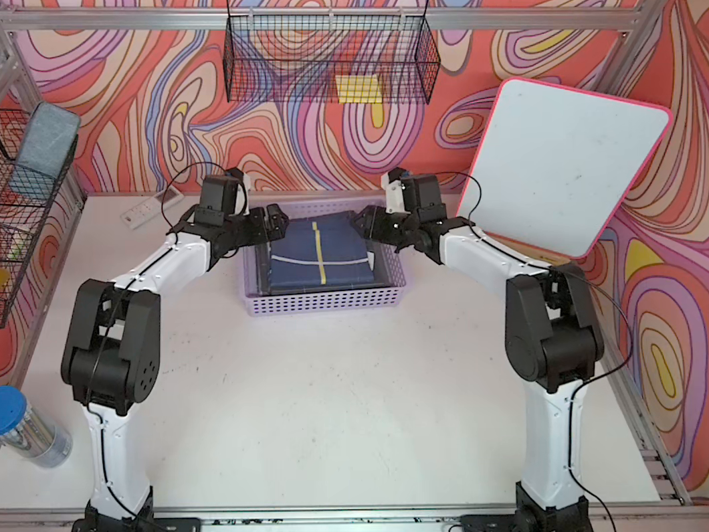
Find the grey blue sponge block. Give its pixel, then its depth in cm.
(51, 134), 82.2 cm
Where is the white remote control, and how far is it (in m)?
(139, 215), 1.163 m
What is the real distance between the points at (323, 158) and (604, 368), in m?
0.737
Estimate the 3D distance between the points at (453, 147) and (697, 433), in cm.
70.3
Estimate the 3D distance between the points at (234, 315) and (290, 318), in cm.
11.5
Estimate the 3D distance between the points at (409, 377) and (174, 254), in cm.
52.5
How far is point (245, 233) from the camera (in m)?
0.866
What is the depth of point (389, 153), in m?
1.183
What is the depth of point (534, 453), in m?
0.645
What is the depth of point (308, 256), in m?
1.030
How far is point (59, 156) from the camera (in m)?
0.831
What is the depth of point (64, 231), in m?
1.212
